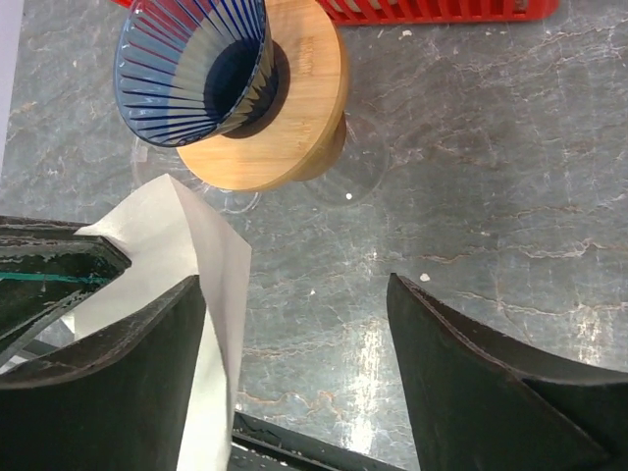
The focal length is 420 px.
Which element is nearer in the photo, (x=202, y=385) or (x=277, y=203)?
(x=202, y=385)

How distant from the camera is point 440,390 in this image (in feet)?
0.311

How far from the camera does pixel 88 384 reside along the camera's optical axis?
0.066 meters

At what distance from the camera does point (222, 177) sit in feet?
0.808

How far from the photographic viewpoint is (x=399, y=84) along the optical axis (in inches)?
13.96

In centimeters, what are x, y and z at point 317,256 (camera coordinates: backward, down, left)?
(-37.5, 1.9, -0.3)

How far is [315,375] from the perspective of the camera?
367 millimetres

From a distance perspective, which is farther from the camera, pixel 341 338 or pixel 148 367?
pixel 341 338

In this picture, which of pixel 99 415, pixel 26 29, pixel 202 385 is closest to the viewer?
pixel 99 415

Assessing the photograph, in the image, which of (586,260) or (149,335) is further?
(586,260)

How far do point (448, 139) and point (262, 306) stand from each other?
21.8 centimetres

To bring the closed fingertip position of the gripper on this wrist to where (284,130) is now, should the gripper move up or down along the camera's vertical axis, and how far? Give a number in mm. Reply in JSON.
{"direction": "up", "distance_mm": 75}

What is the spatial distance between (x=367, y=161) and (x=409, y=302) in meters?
0.255

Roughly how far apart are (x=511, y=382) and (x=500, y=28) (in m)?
0.334

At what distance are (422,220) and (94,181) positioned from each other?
40.8cm

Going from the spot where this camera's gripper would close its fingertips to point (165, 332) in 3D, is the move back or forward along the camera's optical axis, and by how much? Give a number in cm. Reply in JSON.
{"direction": "back", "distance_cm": 4.6}

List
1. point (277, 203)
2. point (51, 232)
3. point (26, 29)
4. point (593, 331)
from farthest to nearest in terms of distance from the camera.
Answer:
point (26, 29)
point (277, 203)
point (593, 331)
point (51, 232)

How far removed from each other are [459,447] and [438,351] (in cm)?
2.0

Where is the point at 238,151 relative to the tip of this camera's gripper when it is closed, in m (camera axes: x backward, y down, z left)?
(-0.093, -0.066, 0.037)

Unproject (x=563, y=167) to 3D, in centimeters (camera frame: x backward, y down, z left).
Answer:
(-29.8, -4.8, -17.4)

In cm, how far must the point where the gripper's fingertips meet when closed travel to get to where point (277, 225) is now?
25.0

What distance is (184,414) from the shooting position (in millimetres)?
121

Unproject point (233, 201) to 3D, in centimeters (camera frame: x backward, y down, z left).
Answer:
(-41.9, -3.4, 8.1)

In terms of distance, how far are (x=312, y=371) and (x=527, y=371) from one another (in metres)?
0.317

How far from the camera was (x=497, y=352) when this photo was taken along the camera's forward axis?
0.268 feet

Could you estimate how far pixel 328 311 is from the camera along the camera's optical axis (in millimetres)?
367

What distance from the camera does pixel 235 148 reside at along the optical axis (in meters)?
0.244
